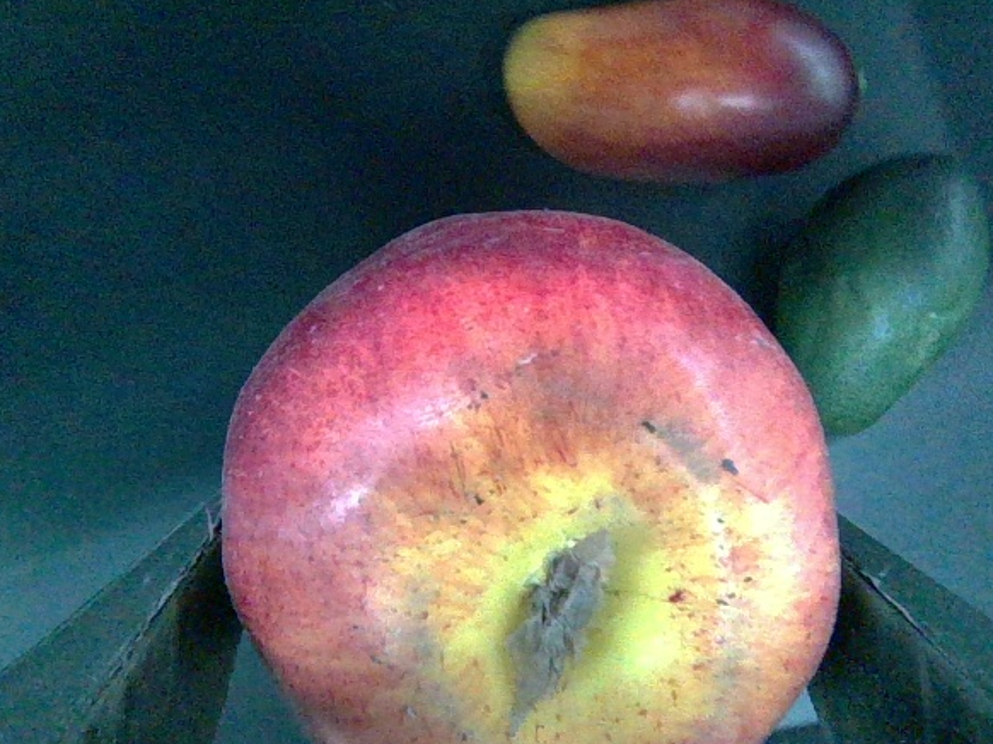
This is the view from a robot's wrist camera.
wrist camera: gripper needs up or down to point at the red apple at column 534, row 495? Up
Give the horizontal offset in the image from the fingertips to the dark green fruit at column 882, row 282. 12.7 cm right
the 3d offset from hand to the elongated red-and-yellow fruit at column 686, row 82 in hand frame 6.7 cm right; 3.5 cm up; 15.9 cm forward
How far off is the dark green fruit at column 882, row 282 from whoever took this picture? Roughly 21.3 cm
